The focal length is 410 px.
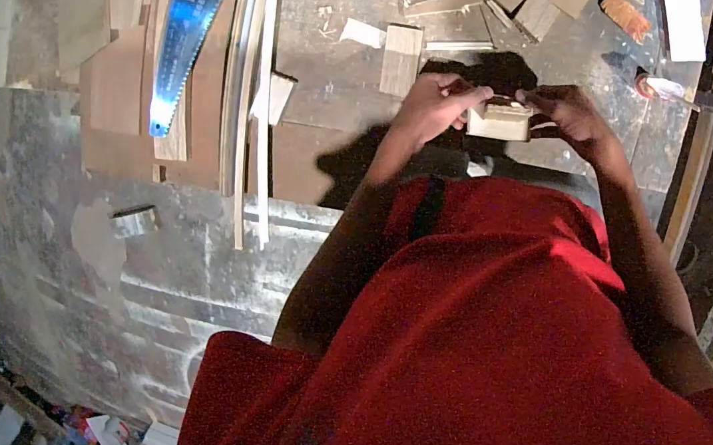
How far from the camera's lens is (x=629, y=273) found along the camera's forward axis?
36.5 cm

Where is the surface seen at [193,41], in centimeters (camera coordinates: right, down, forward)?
(-25.0, -24.5, 52.0)

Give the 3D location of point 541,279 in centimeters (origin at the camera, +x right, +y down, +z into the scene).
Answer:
(15.0, 4.9, 31.3)

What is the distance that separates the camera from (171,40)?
1.670 feet

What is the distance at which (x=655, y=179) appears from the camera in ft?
1.782

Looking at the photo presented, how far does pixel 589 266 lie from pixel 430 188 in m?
0.210

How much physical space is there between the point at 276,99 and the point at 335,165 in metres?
0.135

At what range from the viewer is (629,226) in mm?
373

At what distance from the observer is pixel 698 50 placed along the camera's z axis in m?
0.432

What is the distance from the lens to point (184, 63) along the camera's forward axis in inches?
20.94

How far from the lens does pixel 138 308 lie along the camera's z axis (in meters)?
1.499

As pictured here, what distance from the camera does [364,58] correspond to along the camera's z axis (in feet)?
1.828

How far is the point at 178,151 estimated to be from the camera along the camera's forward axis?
58.3 cm

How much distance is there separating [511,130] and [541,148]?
0.116 metres

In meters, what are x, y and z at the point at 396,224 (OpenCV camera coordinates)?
(0.041, 0.002, 0.420)
